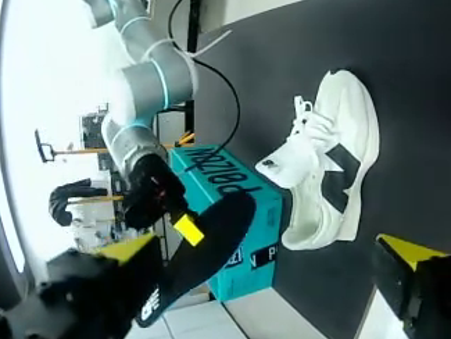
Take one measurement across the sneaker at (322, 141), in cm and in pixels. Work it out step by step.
Physical size ≈ 28.2 cm
Edges: (293, 250), (341, 71)
Size in the image = √((341 − 293)² + (250 − 71)²) = 185 px
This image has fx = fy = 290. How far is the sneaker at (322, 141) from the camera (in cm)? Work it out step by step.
Distance from the camera = focal length × physical size ÷ size in the image = 290 × 28.2 ÷ 185 = 44.2 cm
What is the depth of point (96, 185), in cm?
259.4
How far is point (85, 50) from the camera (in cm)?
266.9
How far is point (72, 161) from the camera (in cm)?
283.1
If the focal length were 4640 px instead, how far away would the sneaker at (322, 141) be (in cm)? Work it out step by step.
Distance from the camera = focal length × physical size ÷ size in the image = 4640 × 28.2 ÷ 185 = 707.3 cm
